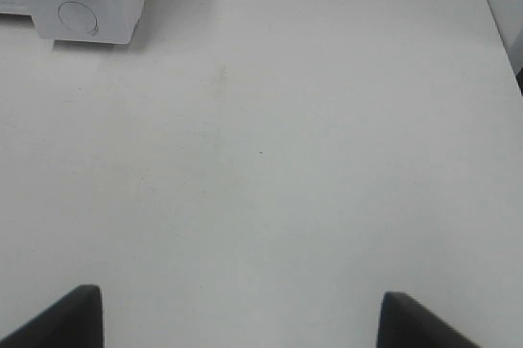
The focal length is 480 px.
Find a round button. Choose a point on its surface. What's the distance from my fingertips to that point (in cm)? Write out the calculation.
Where the fingertips would meet: pixel (246, 322), depth ≈ 12.0 cm
Round button: pixel (76, 15), depth ≈ 45.1 cm
Forward = object depth - fingertip depth = 45.1 - 12.0 = 33.1 cm
Right of the fingertips ≈ -15.8 cm
Down from the fingertips ≈ -20.1 cm
Distance = √(forward² + right² + down²) = √(33.1² + (-15.8)² + (-20.1)²) = 41.8 cm
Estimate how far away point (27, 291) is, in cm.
36.5
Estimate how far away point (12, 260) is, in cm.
37.6
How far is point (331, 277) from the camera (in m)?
0.373
